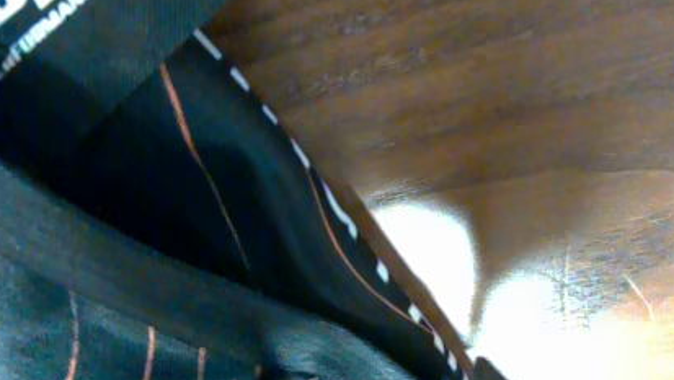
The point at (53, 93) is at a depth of 7.9 cm.
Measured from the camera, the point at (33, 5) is 7.4 cm away.
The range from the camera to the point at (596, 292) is 9.0 cm.
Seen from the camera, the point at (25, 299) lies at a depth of 9.3 cm.
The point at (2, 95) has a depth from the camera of 7.9 cm.
